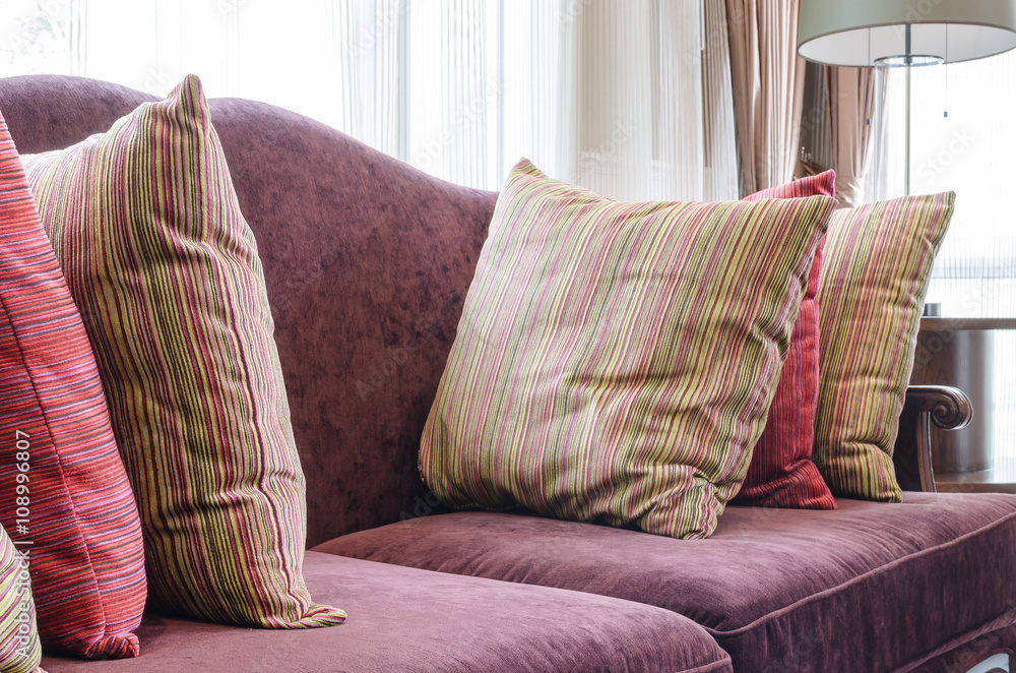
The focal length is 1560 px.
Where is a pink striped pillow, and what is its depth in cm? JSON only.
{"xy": [184, 360], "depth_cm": 144.6}
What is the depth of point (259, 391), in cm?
147.7
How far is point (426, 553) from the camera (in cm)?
169.5
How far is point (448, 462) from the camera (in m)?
1.806
